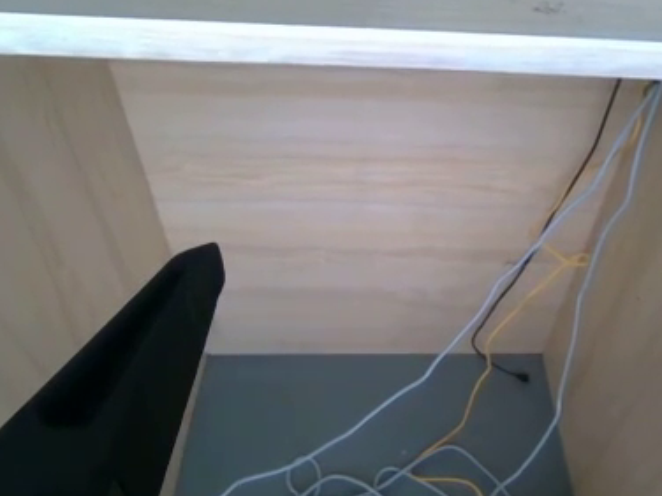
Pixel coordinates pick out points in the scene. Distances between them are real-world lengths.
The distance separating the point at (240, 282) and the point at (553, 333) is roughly 26.9 in.
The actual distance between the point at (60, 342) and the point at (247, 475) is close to 22.3 in.
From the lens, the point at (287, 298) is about 48.4 in away.
